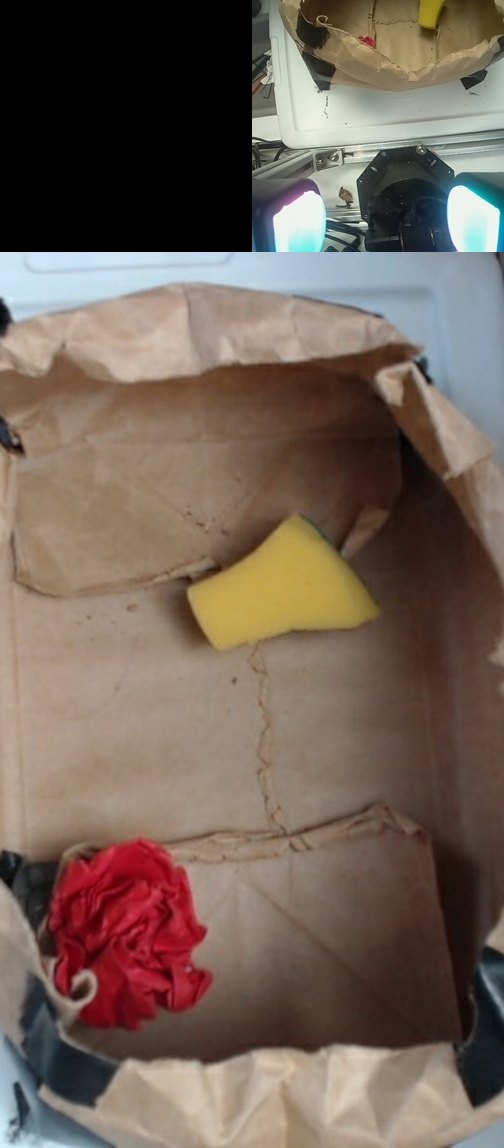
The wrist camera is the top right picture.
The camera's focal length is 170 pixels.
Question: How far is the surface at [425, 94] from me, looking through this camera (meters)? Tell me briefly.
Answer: Roughly 0.28 meters from the viewpoint.

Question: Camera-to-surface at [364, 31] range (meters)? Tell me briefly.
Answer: About 0.28 meters from the camera.

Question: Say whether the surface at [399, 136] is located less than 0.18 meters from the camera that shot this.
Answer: No

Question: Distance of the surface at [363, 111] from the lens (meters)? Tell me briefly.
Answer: About 0.29 meters.

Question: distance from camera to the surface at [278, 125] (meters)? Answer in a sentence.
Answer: Its depth is about 0.30 meters.

